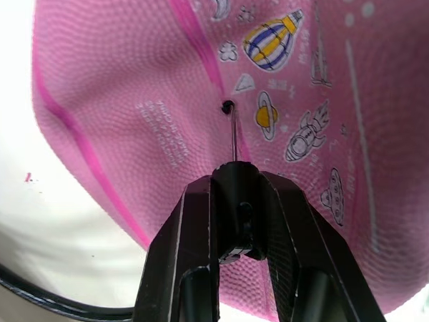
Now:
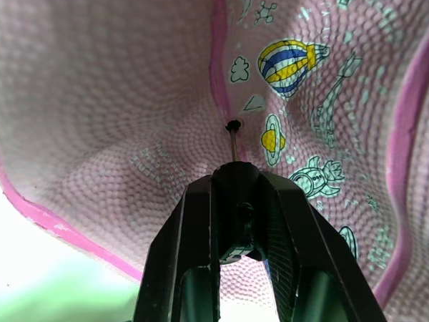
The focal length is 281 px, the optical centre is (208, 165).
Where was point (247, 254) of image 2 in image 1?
on the gripper
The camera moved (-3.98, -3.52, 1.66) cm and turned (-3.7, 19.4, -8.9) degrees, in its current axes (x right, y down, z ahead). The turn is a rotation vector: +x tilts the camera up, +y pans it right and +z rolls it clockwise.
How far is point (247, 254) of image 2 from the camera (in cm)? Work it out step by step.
Match in image 1: it moves with the camera, so can't triangulate
Depth ≈ 8.9 cm
